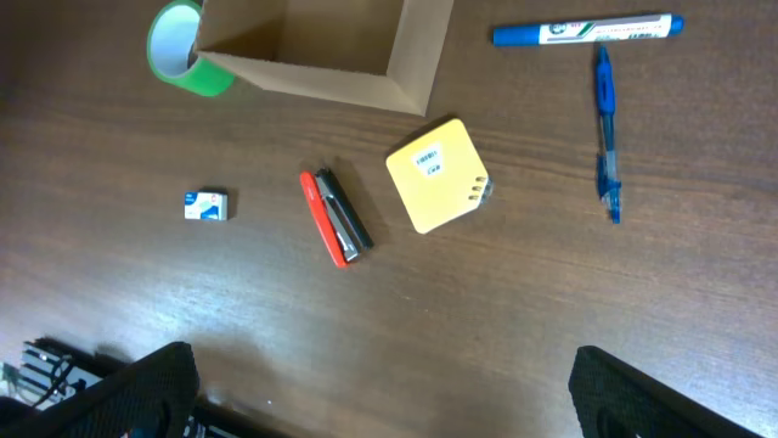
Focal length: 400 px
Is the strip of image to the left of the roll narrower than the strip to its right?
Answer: yes
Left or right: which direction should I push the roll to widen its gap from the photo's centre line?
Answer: left
